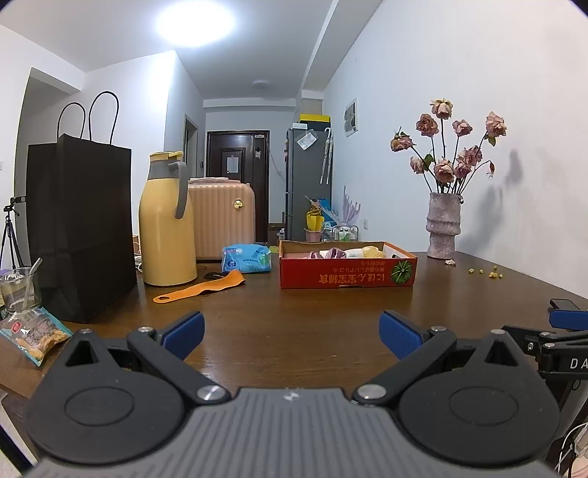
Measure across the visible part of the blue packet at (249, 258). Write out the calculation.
Physical size ≈ 12.6 cm
Edges: (222, 258), (270, 258)
Size in pixels = 270 - 222 = 48 px
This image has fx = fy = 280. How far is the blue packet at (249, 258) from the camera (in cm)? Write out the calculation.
Distance from the camera = focal length * physical size / size in pixels = 280 * 12.6 / 48 = 73.5 cm
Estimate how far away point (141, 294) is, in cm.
53.0
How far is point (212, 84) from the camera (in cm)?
361.3
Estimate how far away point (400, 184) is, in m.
1.645
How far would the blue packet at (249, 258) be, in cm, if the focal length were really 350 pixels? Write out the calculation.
Distance from the camera = focal length * physical size / size in pixels = 350 * 12.6 / 48 = 91.9 cm
